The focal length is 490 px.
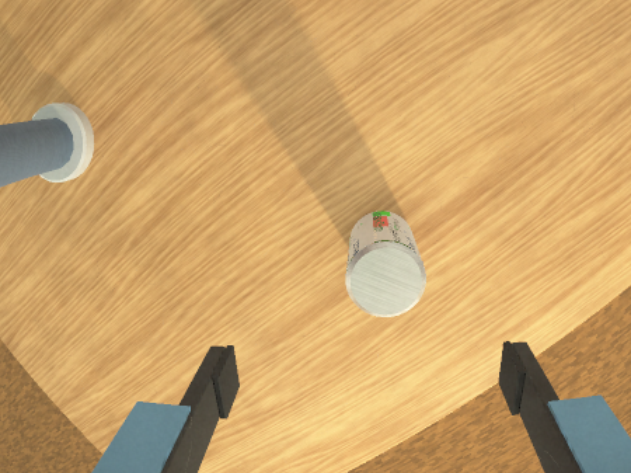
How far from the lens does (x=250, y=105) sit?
1.594 ft

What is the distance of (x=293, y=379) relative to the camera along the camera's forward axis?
56.4 centimetres

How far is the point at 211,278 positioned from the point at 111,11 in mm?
317

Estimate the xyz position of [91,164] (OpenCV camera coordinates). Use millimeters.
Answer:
(-257, -79, 520)

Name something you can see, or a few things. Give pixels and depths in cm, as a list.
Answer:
- can (384, 265): 38.9 cm

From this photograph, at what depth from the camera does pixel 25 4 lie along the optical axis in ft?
1.56

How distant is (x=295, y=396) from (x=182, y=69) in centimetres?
39.1

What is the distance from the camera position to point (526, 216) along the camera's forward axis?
0.49 meters

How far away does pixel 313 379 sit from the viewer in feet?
1.84

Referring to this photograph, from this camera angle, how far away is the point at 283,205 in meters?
0.51

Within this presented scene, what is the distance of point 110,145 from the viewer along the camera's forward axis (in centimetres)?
51.1

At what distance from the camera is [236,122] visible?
0.49 metres

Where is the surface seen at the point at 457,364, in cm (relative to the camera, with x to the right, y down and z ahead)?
(16.2, 14.9, 54.0)
